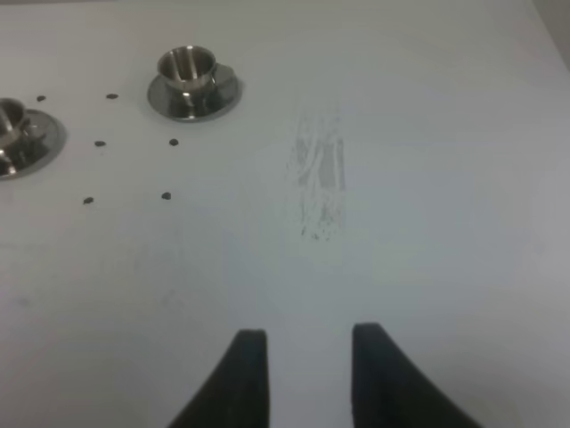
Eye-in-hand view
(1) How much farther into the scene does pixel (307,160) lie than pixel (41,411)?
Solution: ~16.2 inches
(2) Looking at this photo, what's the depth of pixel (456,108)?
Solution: ~21.1 inches
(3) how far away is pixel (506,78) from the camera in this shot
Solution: ~22.2 inches
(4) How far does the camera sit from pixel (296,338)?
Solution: ~14.9 inches
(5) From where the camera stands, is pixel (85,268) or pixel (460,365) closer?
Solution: pixel (460,365)
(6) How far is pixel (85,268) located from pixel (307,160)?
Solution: ~8.4 inches
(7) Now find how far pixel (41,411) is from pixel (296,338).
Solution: ~11.9 inches
